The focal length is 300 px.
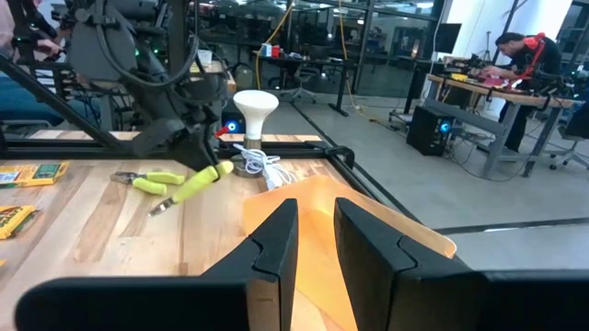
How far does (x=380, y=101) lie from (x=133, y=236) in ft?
17.25

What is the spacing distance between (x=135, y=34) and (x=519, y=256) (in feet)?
7.63

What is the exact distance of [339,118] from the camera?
4276 mm

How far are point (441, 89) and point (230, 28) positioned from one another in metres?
2.82

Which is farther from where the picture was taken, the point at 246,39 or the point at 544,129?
the point at 246,39

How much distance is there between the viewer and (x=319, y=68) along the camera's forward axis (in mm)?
4550

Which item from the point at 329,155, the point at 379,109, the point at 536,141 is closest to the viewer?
the point at 329,155

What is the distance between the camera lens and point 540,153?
10.407 ft

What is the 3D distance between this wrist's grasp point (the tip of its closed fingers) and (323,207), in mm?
446

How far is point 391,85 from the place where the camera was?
504.3 centimetres

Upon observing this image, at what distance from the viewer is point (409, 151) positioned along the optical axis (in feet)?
11.06

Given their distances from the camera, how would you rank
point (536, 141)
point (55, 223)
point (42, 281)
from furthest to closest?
point (536, 141) > point (55, 223) > point (42, 281)

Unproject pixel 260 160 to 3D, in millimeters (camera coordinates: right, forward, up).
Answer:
(-67, 628, 4)

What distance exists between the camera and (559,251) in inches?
77.08

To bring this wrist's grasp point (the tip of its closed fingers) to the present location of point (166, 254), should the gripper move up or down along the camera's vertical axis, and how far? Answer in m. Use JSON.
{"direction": "down", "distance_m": 0.109}

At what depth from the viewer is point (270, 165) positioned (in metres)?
0.63

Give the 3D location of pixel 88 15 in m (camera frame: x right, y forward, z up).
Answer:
(-0.206, 0.300, 0.149)

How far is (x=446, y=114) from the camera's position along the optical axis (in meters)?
3.22

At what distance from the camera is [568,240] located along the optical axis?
2099 millimetres

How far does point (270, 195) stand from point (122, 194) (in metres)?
0.28

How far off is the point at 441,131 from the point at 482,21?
173.7 cm

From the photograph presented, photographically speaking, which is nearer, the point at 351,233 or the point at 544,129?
the point at 351,233

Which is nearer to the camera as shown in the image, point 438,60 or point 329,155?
point 329,155

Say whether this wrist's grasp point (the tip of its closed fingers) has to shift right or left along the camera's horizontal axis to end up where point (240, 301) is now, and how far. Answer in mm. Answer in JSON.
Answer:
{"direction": "left", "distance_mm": 17}

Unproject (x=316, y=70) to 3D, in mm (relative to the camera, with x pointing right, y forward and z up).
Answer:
(357, 4654, 1430)

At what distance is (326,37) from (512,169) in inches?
116.31

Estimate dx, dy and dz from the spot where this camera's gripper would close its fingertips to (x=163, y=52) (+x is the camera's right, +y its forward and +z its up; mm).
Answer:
(-167, 252, 151)
